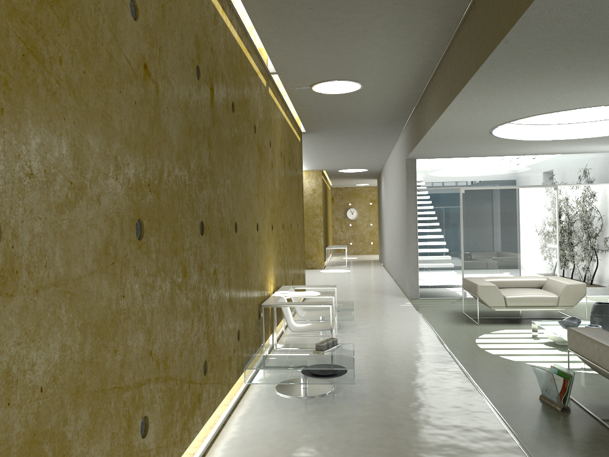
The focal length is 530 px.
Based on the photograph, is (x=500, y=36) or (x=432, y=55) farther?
(x=432, y=55)

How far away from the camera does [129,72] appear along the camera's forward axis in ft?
7.66

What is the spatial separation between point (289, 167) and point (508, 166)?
4432 mm

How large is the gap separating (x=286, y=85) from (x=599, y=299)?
6892mm

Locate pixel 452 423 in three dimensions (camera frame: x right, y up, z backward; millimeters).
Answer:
(1064, -1407, -3798)

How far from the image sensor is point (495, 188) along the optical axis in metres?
9.99

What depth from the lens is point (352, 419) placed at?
12.9 feet

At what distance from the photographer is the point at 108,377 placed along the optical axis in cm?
206

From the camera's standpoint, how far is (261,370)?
15.3ft

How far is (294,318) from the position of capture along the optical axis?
23.8 ft

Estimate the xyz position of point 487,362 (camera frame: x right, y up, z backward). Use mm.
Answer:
(1888, -1380, -5428)

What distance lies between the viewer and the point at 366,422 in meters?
3.87

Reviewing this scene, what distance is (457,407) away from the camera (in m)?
4.13

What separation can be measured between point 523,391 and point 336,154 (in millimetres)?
9916

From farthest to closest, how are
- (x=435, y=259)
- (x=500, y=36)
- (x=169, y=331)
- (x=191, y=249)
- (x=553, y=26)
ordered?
1. (x=435, y=259)
2. (x=500, y=36)
3. (x=553, y=26)
4. (x=191, y=249)
5. (x=169, y=331)

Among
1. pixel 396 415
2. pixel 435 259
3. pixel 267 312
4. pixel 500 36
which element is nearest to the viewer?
pixel 500 36

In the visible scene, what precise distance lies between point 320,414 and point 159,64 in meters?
2.78

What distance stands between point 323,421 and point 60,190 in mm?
2818

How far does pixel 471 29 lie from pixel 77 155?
12.4 ft

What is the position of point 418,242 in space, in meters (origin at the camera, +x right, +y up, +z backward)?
(2.21, -0.27, -10.19)

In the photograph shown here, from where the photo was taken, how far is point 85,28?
1.95 meters

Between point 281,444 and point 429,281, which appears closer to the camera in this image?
point 281,444

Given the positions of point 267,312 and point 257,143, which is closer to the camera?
point 257,143
